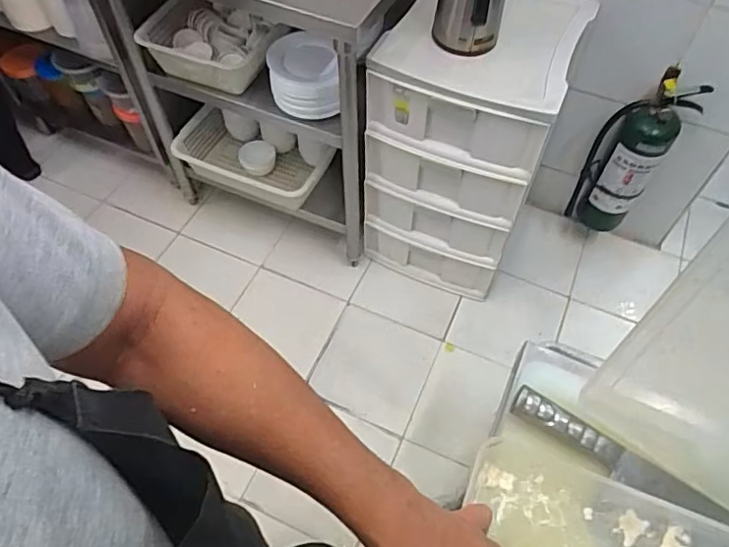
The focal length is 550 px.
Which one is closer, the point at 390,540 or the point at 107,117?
the point at 390,540

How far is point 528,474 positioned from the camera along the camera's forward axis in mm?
532

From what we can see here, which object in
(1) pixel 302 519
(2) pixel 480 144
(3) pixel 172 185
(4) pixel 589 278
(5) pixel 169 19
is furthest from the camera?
(3) pixel 172 185

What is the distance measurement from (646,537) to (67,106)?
74.75 inches

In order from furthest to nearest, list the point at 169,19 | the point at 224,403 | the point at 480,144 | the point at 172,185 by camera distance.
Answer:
1. the point at 172,185
2. the point at 169,19
3. the point at 480,144
4. the point at 224,403

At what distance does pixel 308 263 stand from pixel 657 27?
1.100 meters

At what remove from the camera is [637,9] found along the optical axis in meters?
1.216

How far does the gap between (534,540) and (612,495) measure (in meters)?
0.086

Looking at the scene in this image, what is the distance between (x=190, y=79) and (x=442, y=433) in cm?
109.2

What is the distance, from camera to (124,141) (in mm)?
1722

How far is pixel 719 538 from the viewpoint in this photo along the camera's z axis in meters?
0.494

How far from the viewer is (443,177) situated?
127.9 cm

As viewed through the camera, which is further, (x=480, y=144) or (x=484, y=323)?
(x=484, y=323)

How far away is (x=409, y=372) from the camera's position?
4.991 feet

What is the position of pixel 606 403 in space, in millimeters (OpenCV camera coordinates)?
(245, 131, 551)

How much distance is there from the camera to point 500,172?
1188 mm

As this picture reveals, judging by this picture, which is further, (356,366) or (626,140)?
(356,366)

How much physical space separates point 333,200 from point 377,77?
49.2 centimetres

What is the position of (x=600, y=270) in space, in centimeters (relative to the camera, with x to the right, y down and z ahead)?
(70.7, -1.2, 162.0)

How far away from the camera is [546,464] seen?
533 millimetres

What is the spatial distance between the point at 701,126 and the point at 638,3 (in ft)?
1.147

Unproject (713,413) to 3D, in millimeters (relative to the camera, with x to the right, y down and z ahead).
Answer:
(315, 126, 488)

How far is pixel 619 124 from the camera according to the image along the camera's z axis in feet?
4.494
